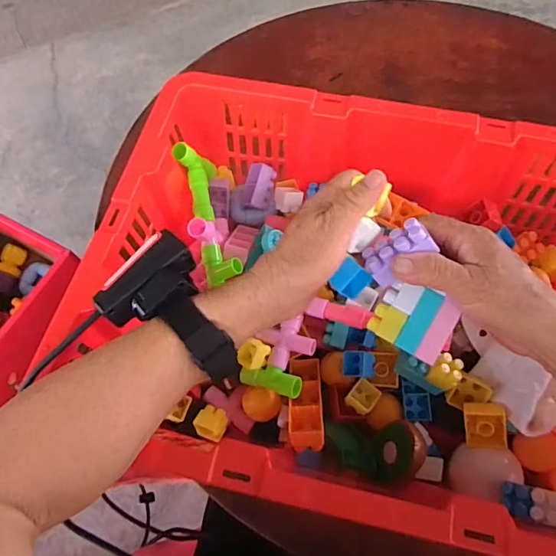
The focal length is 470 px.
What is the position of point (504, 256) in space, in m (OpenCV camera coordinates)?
(0.146, -0.014, 0.302)

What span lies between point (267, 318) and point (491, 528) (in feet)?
0.62

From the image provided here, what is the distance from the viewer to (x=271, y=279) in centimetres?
30.5

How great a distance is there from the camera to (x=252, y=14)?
1482 mm

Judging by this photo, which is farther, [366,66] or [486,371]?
[366,66]

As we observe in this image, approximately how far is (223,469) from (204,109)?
0.34m

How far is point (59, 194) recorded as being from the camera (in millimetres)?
1204

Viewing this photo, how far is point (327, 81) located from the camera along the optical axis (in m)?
0.67

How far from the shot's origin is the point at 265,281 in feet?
1.00

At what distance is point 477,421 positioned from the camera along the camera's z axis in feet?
1.30

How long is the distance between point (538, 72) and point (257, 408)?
24.36 inches

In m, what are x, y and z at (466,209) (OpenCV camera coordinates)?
(0.200, -0.073, 0.495)

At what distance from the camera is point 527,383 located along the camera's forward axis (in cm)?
39.3

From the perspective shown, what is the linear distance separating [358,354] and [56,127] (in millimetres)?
1214

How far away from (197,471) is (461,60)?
2.184 ft

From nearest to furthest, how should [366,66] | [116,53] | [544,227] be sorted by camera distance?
1. [544,227]
2. [366,66]
3. [116,53]

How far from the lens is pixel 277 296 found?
0.31 m

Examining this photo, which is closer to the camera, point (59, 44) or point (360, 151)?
point (360, 151)

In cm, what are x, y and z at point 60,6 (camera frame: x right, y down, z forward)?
(-70.4, -87.7, 150.5)

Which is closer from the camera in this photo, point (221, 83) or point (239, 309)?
point (239, 309)

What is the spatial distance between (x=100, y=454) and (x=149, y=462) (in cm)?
5.1

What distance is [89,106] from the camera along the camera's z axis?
1329mm

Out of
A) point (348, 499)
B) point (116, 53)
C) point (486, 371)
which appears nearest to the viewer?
point (348, 499)
